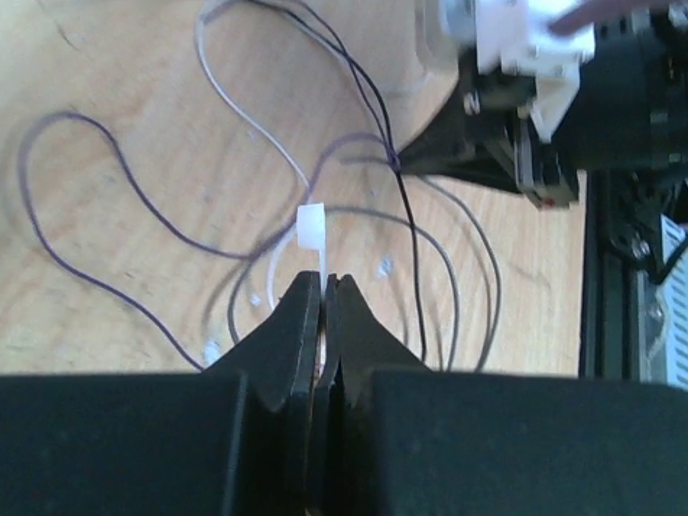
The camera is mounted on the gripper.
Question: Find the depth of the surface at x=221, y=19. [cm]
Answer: 31.9 centimetres

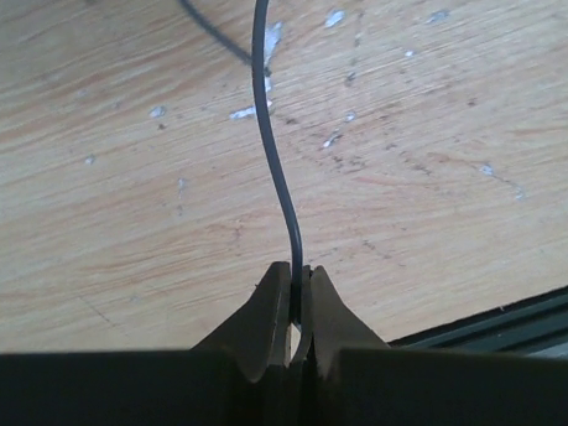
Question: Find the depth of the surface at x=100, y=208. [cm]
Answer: 21.4 centimetres

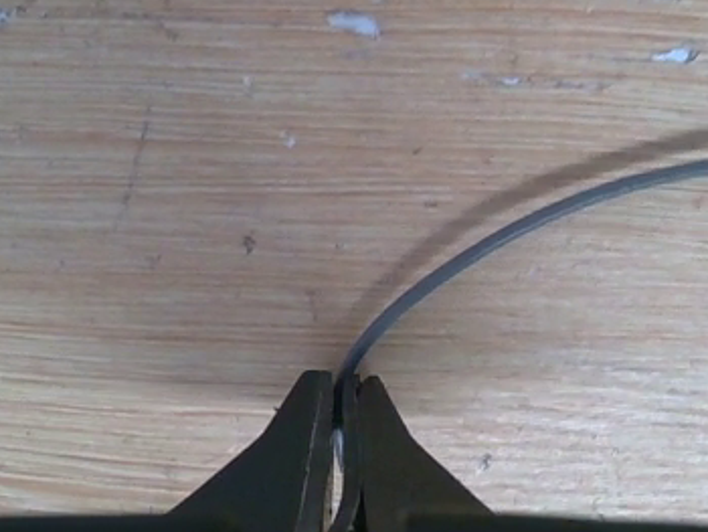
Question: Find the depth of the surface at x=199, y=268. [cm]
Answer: 14.8 centimetres

